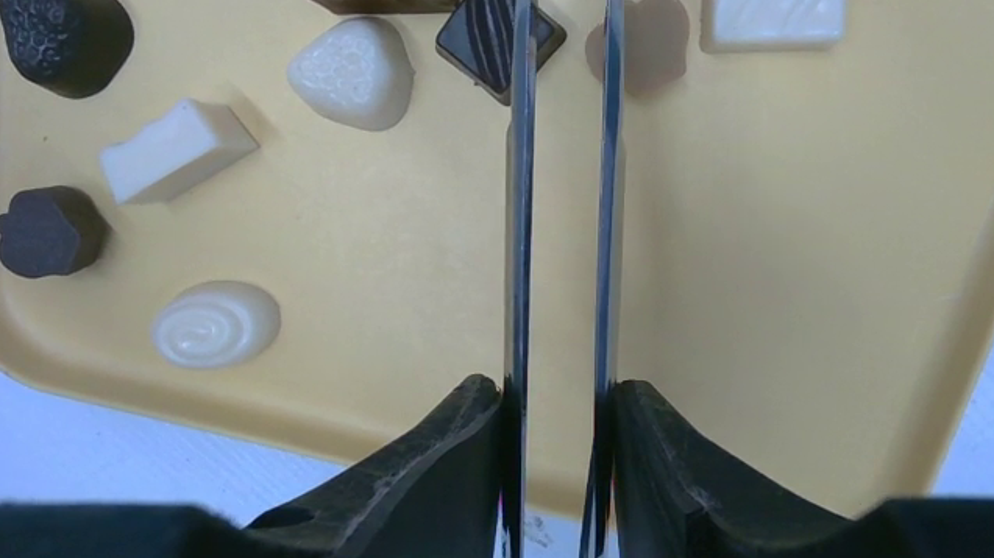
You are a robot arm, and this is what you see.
If the white swirl is the target, which direction of camera turn would correct the aim, left or right?
left
Say the white swirl is blown rightward. Does it drift toward the middle or the edge of the image?
the middle
